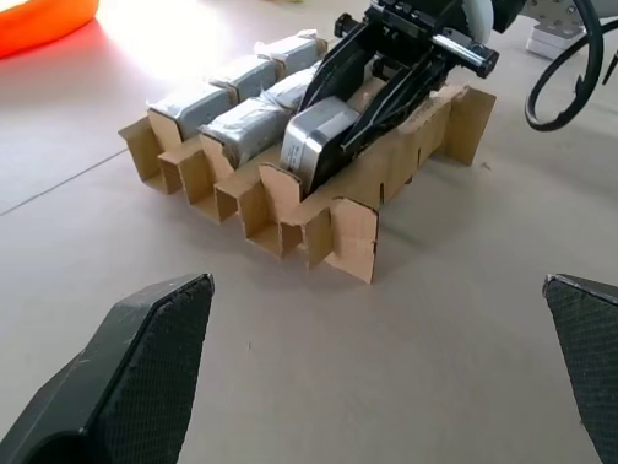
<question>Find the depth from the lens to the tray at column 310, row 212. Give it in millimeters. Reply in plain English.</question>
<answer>Along the camera's viewing axis, the tray at column 310, row 212 is 235 mm out.</answer>
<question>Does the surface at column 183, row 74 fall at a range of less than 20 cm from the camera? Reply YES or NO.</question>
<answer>NO</answer>
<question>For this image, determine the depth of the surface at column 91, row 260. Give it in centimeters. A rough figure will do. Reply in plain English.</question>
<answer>From where the picture was taken, the surface at column 91, row 260 is about 25 cm away.</answer>
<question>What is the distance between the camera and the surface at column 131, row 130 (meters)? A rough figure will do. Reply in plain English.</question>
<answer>Looking through the camera, the surface at column 131, row 130 is about 0.29 m away.</answer>
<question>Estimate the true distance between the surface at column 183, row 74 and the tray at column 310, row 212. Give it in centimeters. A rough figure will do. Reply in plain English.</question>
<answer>A straight line from the surface at column 183, row 74 to the tray at column 310, row 212 would be 25 cm long.</answer>
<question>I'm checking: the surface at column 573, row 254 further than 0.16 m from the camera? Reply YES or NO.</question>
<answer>YES</answer>
